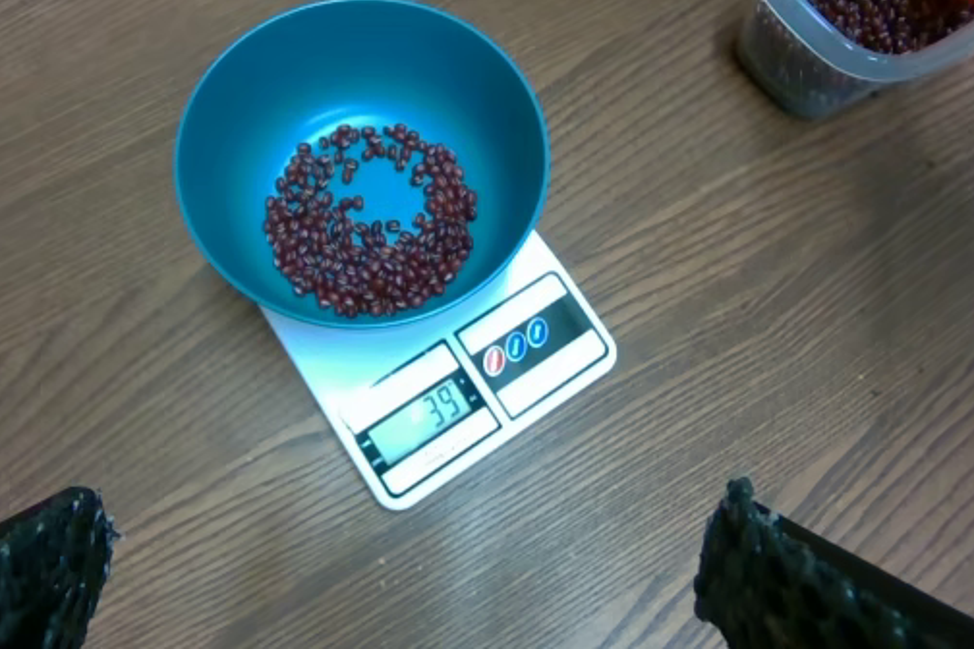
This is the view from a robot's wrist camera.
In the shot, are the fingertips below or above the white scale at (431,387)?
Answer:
below
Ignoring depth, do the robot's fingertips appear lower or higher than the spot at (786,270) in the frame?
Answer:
lower
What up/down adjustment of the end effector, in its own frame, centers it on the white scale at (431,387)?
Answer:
113 mm down
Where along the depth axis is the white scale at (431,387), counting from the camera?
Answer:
around 330 mm
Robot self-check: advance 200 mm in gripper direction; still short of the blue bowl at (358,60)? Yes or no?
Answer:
yes
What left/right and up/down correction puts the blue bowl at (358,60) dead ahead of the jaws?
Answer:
30 mm to the left; 41 mm up
